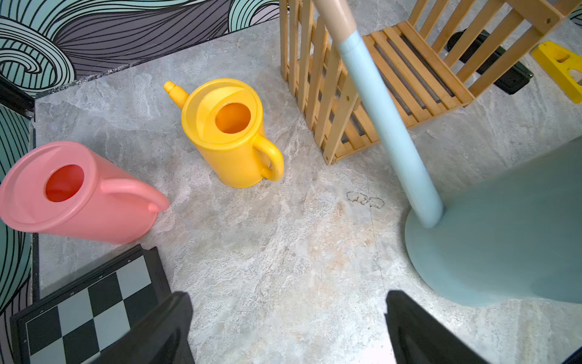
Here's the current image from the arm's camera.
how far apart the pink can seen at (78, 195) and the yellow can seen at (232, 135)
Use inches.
6.4 inches
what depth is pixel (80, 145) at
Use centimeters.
22.1 centimeters
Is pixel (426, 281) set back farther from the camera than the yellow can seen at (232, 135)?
yes
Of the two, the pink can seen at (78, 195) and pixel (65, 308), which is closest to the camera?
the pink can seen at (78, 195)
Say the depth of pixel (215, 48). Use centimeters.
43.3 centimeters
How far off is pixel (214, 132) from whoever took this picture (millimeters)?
228 millimeters
